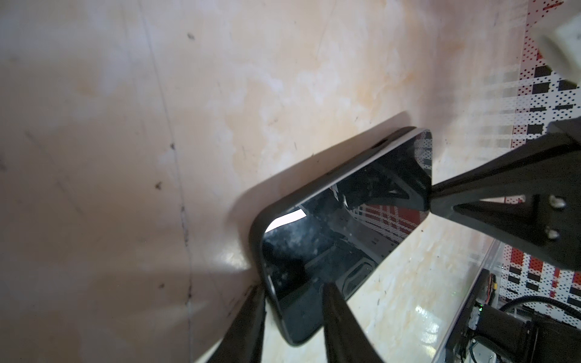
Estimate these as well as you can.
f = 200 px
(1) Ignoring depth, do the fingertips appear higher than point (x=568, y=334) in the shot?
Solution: Yes
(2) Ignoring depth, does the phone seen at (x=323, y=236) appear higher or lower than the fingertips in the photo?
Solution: Higher
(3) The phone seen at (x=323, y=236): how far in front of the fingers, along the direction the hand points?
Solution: 1.7 cm
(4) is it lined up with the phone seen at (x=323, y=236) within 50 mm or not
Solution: Yes
